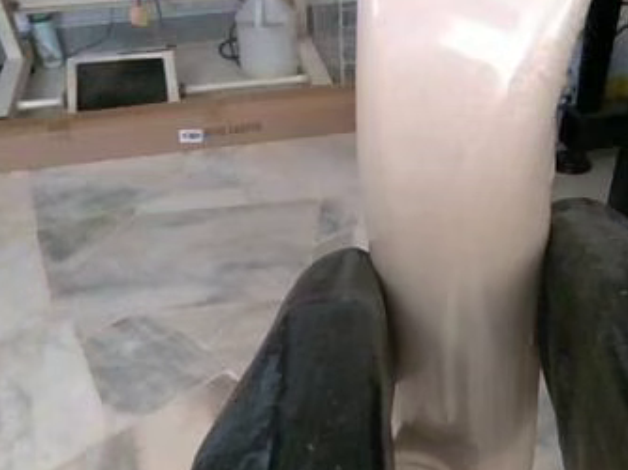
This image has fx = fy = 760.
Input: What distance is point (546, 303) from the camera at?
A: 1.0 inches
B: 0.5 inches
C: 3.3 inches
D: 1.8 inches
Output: C: 3.3 inches
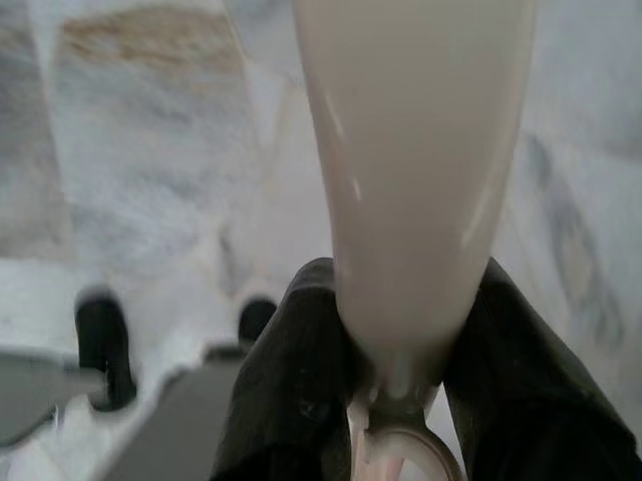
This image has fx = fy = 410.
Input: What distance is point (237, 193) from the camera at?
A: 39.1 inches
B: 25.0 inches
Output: B: 25.0 inches
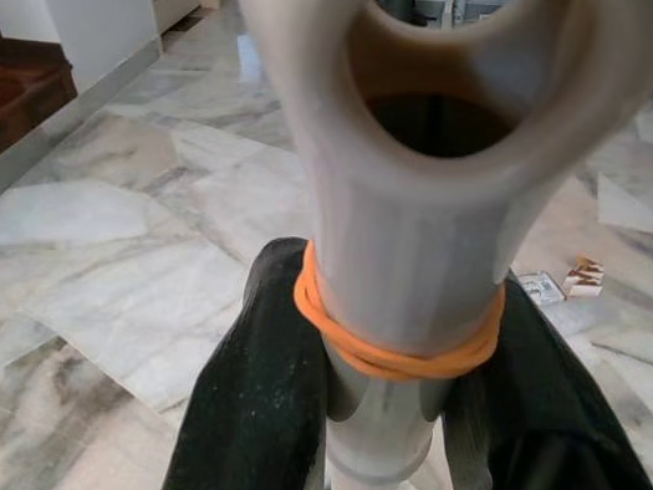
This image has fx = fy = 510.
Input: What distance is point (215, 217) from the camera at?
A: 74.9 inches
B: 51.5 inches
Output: B: 51.5 inches
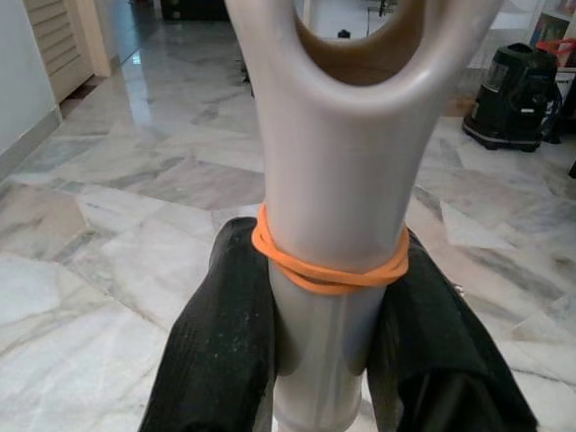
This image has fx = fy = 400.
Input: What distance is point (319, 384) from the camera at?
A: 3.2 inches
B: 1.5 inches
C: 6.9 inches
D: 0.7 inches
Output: A: 3.2 inches
